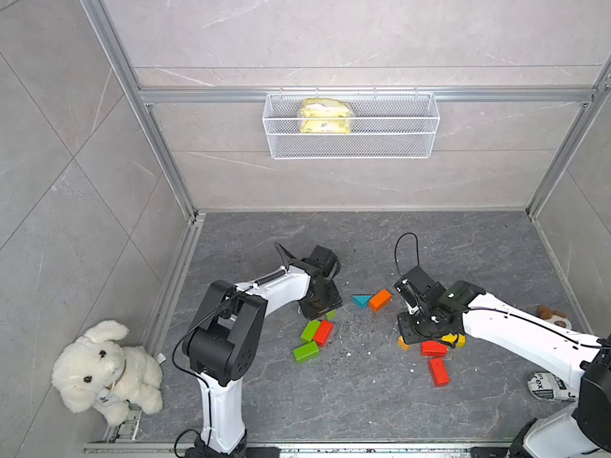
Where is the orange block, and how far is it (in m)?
(381, 299), 0.981 m
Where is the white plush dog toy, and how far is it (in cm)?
(95, 371), 71.0 cm
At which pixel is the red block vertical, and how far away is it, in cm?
(439, 374), 86.8 cm
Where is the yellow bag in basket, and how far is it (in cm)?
(319, 116), 89.2 cm
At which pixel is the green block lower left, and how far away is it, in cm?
(302, 353), 88.8 cm
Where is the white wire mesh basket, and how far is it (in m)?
(380, 129), 0.901 m
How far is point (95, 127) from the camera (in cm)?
80.8
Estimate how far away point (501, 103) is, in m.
0.977
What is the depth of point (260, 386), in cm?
86.0
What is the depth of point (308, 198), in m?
1.233
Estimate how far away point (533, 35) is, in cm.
84.4
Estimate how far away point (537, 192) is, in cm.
120.4
